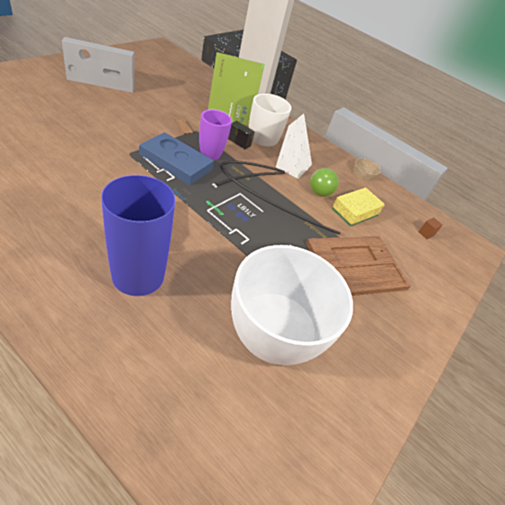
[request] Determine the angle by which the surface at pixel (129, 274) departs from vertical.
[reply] ~3 deg
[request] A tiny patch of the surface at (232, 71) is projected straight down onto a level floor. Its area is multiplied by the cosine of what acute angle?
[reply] ~78 deg
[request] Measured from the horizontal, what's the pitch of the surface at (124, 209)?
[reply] ~89 deg
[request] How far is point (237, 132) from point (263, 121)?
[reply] ~7.1 centimeters
